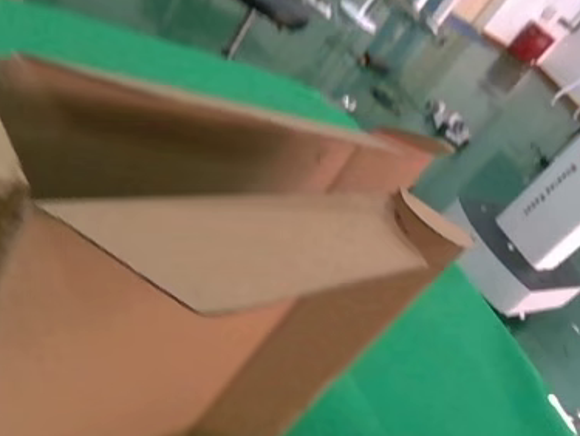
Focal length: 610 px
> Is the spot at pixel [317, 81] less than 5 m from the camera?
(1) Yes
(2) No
1
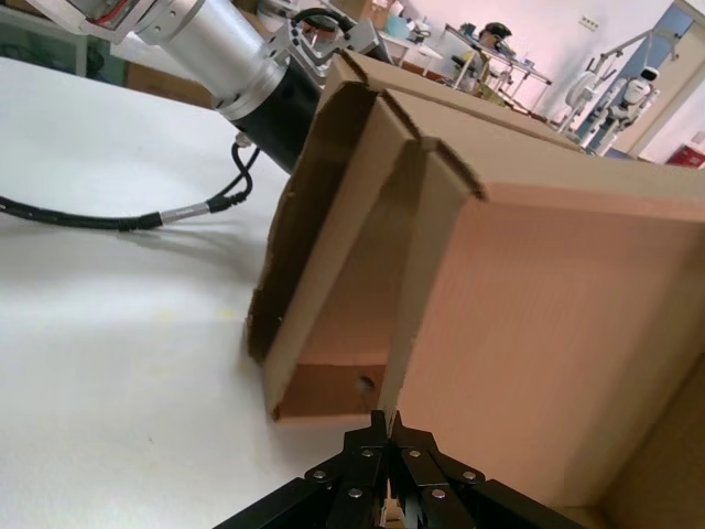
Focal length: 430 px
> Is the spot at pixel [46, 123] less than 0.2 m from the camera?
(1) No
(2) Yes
1
